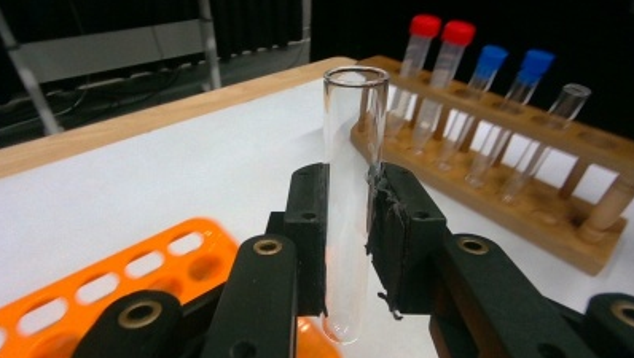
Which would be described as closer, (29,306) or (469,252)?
(469,252)

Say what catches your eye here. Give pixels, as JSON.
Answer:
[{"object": "uncapped glass tube", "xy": [352, 190]}]

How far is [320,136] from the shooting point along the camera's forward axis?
0.381 meters

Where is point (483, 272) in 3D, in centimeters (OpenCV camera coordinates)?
(3.1, 1.7, 6.3)

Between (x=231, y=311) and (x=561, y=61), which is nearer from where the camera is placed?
(x=231, y=311)

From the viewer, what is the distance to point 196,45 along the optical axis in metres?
1.679

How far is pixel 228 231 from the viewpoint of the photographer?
26.2cm

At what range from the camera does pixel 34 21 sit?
1.450m

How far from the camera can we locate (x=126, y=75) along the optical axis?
1935 mm

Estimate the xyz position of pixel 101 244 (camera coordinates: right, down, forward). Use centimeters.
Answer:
(-15.5, 4.7, 24.6)

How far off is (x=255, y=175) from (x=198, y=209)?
0.203ft

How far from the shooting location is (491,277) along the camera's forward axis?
0.203ft

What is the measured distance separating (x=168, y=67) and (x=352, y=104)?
2.246m

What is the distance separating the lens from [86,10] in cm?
155.2

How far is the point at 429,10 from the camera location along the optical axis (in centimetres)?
101.3

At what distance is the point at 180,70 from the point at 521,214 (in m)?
2.178

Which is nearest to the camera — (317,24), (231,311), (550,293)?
(231,311)

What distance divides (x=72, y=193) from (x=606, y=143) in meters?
0.397
